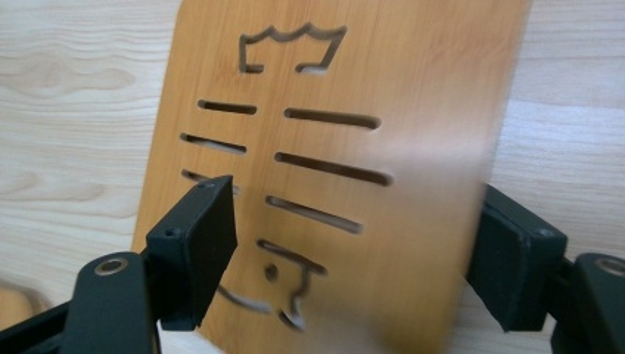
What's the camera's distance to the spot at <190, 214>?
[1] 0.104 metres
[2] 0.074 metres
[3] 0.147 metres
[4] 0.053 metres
2
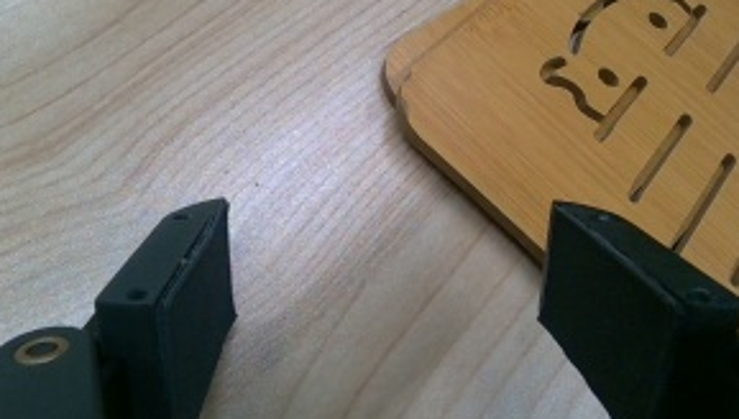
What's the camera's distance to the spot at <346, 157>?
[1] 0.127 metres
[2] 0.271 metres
1
